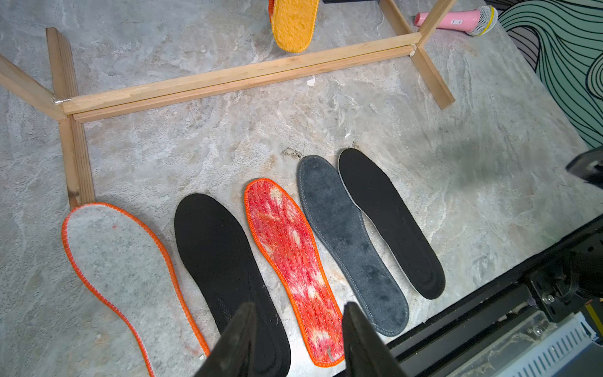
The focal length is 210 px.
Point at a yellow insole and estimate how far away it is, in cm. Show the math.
Location: (294, 13)
Opposite edges: (271, 26), (314, 26)
Apparent span = 314 - 271 = 43 px
Real span ≈ 6.4 cm
Depth = focal length * real span / apparent span = 210 * 6.4 / 43 = 31.3 cm
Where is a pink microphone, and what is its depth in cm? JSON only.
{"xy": [476, 21], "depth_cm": 45.6}
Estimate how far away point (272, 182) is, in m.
0.305
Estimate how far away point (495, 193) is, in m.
0.375
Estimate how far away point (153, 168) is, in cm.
28.8
